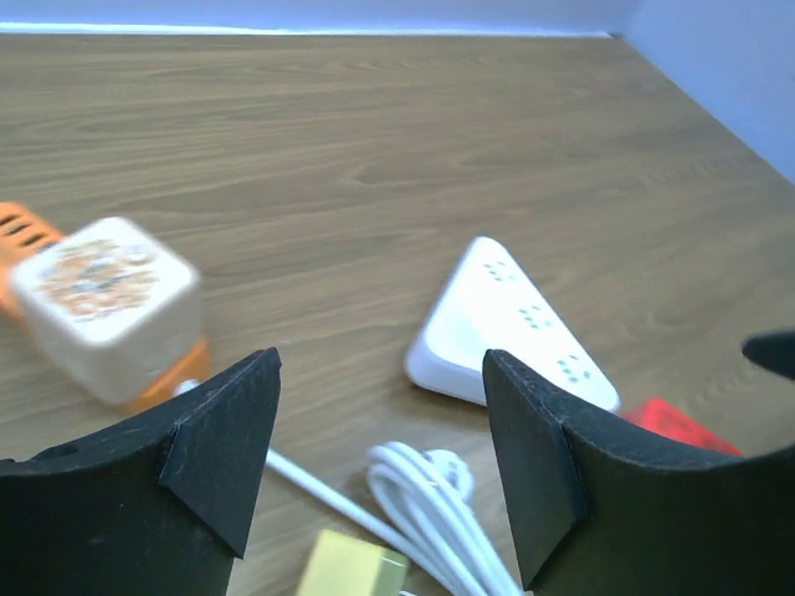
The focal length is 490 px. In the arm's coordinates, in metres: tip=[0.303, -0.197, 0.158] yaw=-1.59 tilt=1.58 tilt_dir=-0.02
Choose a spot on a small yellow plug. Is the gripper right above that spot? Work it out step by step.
Small yellow plug: pixel (352, 569)
Where the gripper would land: (329, 497)
Error right in the image ~ 0.012 m
Error up in the image ~ -0.036 m
Image right, in the arm's axes = (cos(yaw), sin(yaw)) = (cos(-1.59), sin(-1.59)) = (-0.019, -1.000)
Image up, in the arm's axes = (-sin(yaw), cos(yaw)) = (1.000, -0.019)
Move = error right * image right + error up * image up = 0.012 * (-0.019, -1.000) + (-0.036) * (1.000, -0.019) = (-0.036, -0.011) m
Goal = tip + move = (0.303, -0.197) + (-0.036, -0.011) = (0.267, -0.208) m
Length of the move = sqrt((-0.036)**2 + (-0.011)**2) = 0.038 m
Lined up (within 0.02 m)? 0.038 >= 0.02, so no
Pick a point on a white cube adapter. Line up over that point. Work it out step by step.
White cube adapter: pixel (109, 304)
Where the gripper would land: (329, 497)
Error right in the image ~ -0.104 m
Error up in the image ~ 0.044 m
Image right, in the arm's axes = (cos(yaw), sin(yaw)) = (cos(-1.59), sin(-1.59)) = (-0.019, -1.000)
Image up, in the arm's axes = (-sin(yaw), cos(yaw)) = (1.000, -0.019)
Move = error right * image right + error up * image up = -0.104 * (-0.019, -1.000) + 0.044 * (1.000, -0.019) = (0.046, 0.103) m
Goal = tip + move = (0.303, -0.197) + (0.046, 0.103) = (0.349, -0.094) m
Length of the move = sqrt(0.046**2 + 0.103**2) = 0.113 m
Lined up before the move (within 0.02 m)? 0.113 >= 0.02, so no
